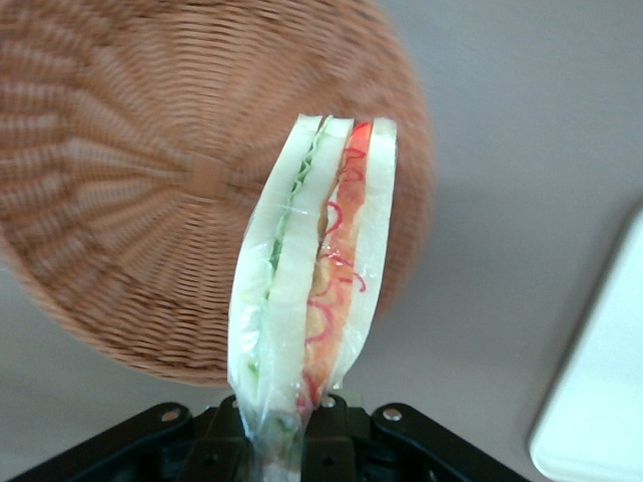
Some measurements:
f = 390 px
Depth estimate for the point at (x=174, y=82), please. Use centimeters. 26.8 cm
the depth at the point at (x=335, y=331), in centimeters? 12.4 cm
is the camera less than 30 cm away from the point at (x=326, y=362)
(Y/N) Y
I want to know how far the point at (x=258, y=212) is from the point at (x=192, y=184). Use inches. 6.7 in
